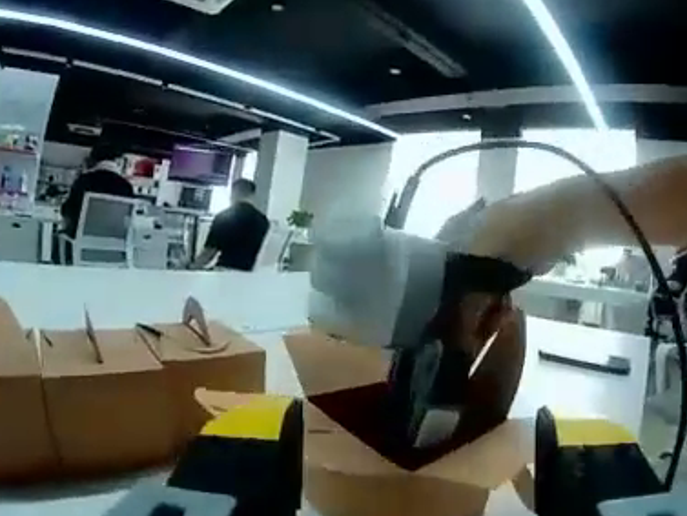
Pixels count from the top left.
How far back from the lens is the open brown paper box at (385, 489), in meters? The camera is 0.165m from the open brown paper box at (385, 489).
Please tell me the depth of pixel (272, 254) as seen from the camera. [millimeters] Looks like 2648mm.
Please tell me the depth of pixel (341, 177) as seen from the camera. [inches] 224.1in.
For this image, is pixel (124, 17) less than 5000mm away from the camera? yes
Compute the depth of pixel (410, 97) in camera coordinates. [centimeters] Close to 444.0cm.
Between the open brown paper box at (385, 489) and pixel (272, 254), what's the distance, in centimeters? That's roughly 253.9cm.
